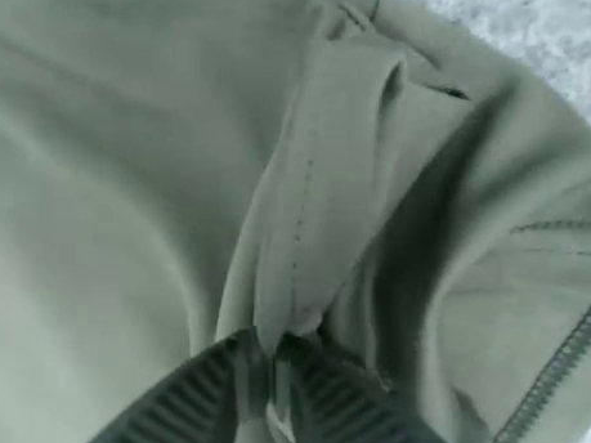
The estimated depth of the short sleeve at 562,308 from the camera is 5in.
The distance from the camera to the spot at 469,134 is 5in.
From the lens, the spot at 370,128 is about 5in away.
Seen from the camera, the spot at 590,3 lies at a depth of 5in.
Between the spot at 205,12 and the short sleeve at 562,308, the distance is 4in.
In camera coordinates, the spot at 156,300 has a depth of 6in.
